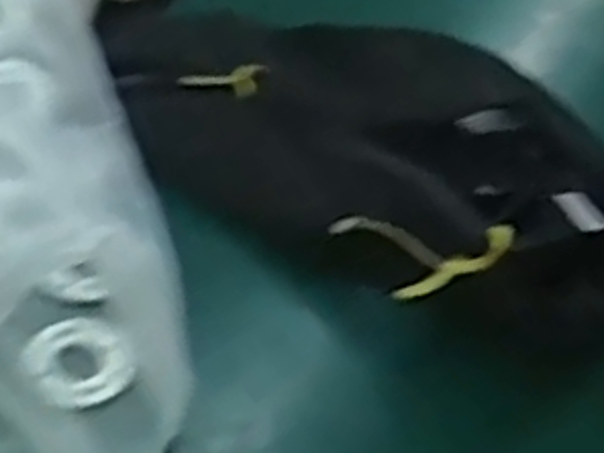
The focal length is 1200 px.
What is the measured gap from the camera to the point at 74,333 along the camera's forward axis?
52.4cm

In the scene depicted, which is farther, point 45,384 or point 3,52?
point 3,52

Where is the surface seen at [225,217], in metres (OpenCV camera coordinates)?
(-0.039, -0.005, 0.606)

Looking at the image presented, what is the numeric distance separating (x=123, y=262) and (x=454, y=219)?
14.8 cm

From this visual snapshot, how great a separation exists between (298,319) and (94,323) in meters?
0.10

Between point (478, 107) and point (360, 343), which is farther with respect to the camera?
point (478, 107)

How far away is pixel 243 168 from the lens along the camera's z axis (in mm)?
598

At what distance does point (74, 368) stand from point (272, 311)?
0.10 m

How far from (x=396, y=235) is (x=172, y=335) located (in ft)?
0.35

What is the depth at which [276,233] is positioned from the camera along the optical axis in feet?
1.93

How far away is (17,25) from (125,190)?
0.13 metres

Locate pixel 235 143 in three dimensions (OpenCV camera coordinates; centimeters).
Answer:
(-3.3, -4.1, 59.8)

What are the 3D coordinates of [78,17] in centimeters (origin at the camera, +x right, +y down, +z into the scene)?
(-11.3, -10.5, 59.4)

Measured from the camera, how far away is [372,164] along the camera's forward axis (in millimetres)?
561

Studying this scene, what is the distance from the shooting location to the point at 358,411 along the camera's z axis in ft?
1.84

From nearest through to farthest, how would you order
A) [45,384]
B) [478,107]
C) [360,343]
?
[45,384] < [360,343] < [478,107]

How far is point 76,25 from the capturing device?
593 mm

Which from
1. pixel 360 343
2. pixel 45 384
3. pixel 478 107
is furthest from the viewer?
pixel 478 107

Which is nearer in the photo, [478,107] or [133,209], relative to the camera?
[133,209]

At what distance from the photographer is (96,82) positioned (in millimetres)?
577

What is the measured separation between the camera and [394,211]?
21.42 inches

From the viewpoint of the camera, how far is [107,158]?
1.811 feet

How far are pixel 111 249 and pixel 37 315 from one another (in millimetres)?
64
